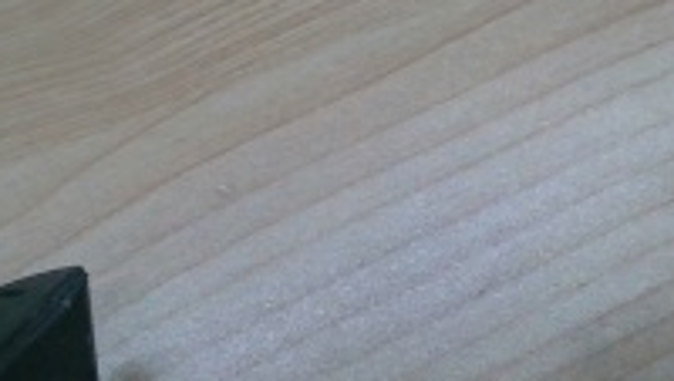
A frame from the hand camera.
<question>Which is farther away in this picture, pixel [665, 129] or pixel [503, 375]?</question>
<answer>Pixel [665, 129]</answer>
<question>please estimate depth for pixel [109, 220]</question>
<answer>0.121 meters</answer>
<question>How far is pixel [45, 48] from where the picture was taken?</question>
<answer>0.141 meters</answer>
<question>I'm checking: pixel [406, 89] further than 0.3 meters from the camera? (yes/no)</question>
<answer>No</answer>
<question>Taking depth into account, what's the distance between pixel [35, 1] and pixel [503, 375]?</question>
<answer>0.114 meters</answer>
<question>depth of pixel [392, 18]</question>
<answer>0.147 meters</answer>
